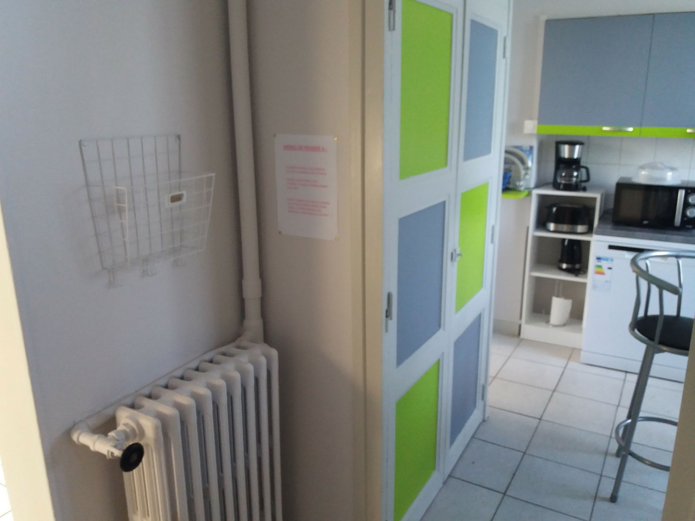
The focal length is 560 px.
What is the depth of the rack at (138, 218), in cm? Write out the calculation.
Edges: (146, 135), (146, 275)
Real span ≈ 34.0 cm
Span in pixels = 275 − 135 = 140 px
Distance = focal length × real span ÷ span in pixels = 560 × 34.0 ÷ 140 = 136.0 cm
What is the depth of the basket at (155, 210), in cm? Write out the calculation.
Edges: (147, 135), (147, 274)
Real span ≈ 33.8 cm
Span in pixels = 274 − 135 = 139 px
Distance = focal length × real span ÷ span in pixels = 560 × 33.8 ÷ 139 = 136.2 cm
